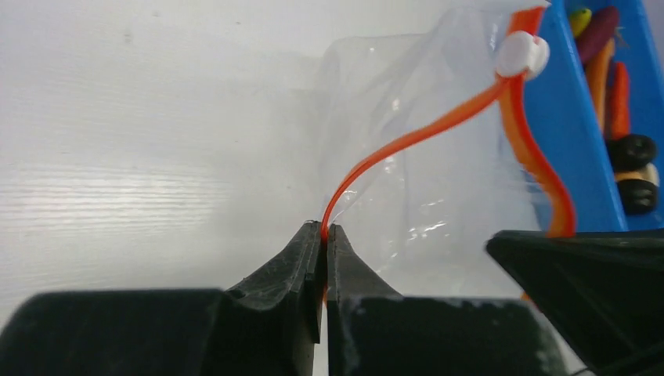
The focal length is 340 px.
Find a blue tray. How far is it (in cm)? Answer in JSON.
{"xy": [559, 102], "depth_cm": 49.4}
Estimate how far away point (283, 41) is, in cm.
37.7
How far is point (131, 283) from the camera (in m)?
0.278
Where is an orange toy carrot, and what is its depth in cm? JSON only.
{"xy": [618, 131], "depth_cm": 62.4}
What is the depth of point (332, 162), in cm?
38.7
